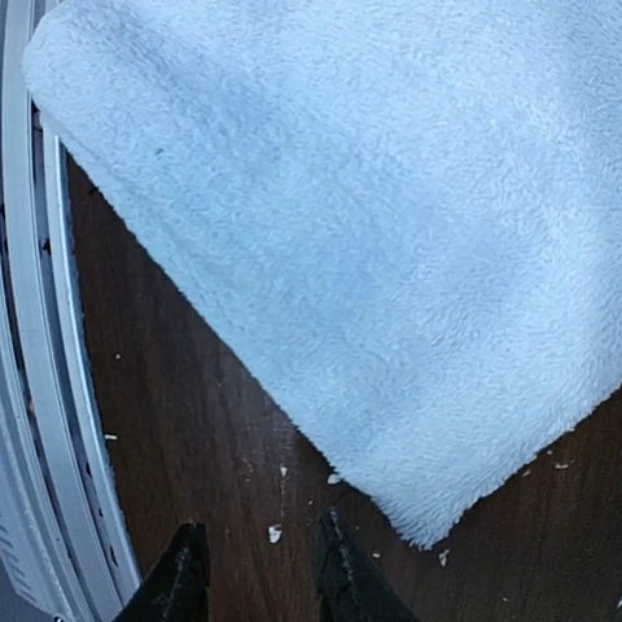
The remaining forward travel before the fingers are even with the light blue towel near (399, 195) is 28 millimeters.
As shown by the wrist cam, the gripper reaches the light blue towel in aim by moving up.
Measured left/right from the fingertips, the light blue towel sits 29 millimeters right.
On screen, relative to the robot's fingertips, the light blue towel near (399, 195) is higher.
